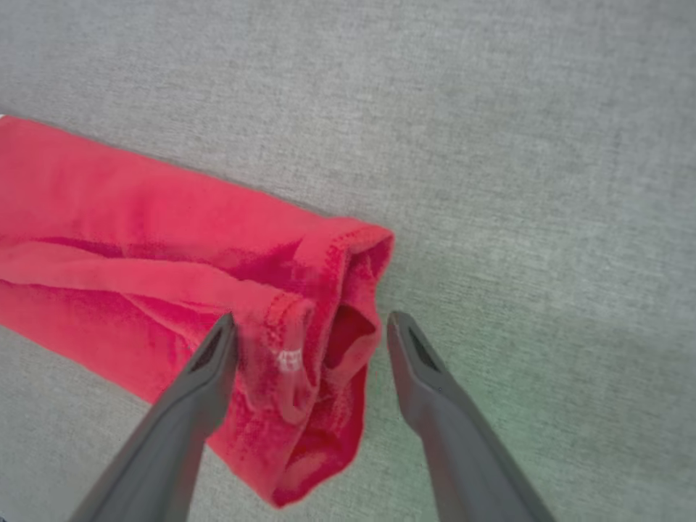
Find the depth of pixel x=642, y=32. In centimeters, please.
13.7
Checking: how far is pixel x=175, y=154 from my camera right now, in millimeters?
157
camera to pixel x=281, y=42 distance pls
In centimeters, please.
15.7
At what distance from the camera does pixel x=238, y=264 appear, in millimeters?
128
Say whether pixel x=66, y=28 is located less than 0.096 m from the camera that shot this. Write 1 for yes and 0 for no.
0
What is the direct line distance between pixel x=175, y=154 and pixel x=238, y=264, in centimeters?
7.1
